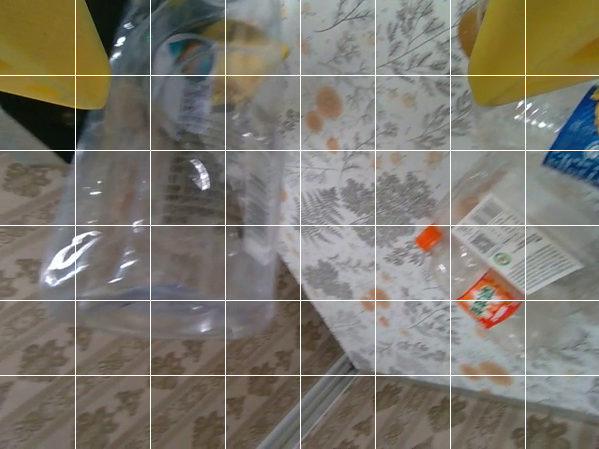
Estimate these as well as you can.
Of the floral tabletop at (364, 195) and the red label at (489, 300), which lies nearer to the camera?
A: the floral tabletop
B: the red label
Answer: B
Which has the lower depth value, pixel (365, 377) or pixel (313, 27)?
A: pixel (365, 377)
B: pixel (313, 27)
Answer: B
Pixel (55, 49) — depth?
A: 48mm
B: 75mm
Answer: B
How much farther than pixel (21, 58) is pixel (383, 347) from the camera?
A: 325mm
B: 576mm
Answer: B
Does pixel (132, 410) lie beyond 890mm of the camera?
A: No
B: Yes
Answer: A
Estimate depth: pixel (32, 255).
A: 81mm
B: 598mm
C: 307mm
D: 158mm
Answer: B
